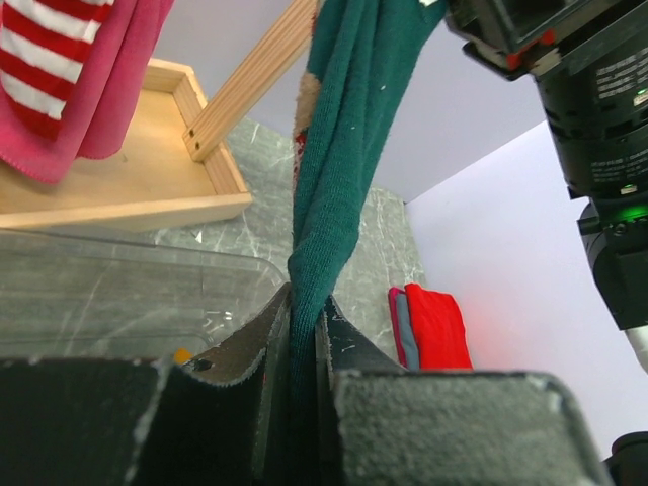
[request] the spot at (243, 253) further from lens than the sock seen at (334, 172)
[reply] yep
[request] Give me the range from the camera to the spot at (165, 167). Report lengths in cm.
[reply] around 55cm
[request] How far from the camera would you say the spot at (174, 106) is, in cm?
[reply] around 61cm
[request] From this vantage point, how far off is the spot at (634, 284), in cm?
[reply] around 22cm
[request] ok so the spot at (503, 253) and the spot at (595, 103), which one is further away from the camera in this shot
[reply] the spot at (503, 253)
